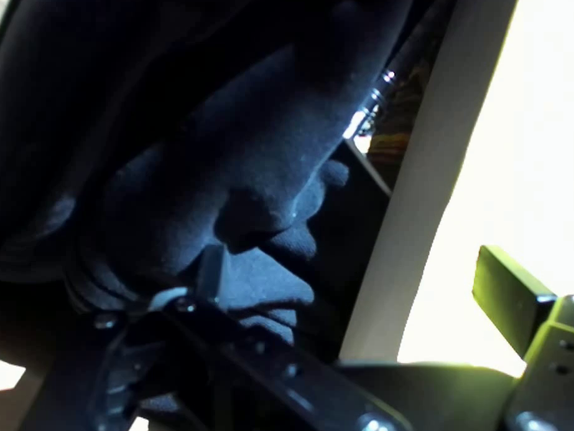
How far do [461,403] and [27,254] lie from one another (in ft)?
0.525

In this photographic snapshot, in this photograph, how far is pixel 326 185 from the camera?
0.660 feet

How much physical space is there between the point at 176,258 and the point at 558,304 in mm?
123

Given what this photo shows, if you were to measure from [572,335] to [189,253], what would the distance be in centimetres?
12.2

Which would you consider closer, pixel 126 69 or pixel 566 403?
pixel 566 403

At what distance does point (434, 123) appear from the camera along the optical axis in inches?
7.51

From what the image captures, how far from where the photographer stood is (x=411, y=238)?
19.9cm

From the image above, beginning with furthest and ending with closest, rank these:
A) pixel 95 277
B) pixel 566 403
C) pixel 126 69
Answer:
pixel 95 277 > pixel 126 69 > pixel 566 403

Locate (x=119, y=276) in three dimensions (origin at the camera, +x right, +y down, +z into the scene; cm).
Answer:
(-6.5, 2.4, 17.3)

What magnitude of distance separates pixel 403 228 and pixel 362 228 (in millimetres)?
21

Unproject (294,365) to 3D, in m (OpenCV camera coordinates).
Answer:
(0.001, 0.028, 0.086)

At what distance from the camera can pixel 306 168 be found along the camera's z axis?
0.521 feet

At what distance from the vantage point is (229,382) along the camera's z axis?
9.2cm

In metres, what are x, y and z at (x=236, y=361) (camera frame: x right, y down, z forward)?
(-0.010, 0.028, 0.087)

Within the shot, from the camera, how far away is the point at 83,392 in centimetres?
8.3

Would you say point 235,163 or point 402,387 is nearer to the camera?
point 402,387

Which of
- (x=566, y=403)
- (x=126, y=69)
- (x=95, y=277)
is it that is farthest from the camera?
(x=95, y=277)

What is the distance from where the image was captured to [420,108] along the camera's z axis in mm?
197

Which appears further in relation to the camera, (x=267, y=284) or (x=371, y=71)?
(x=267, y=284)

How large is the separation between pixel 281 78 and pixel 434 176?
3.33 inches

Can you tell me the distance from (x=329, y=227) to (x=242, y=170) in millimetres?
73

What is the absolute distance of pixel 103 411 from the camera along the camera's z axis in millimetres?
81

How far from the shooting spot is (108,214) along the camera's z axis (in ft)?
0.525
